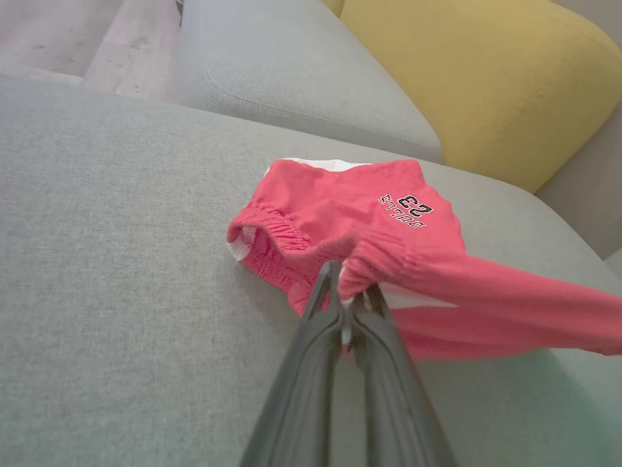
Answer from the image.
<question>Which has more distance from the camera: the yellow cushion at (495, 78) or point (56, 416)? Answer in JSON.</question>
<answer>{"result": "yellow cushion at (495, 78)"}</answer>
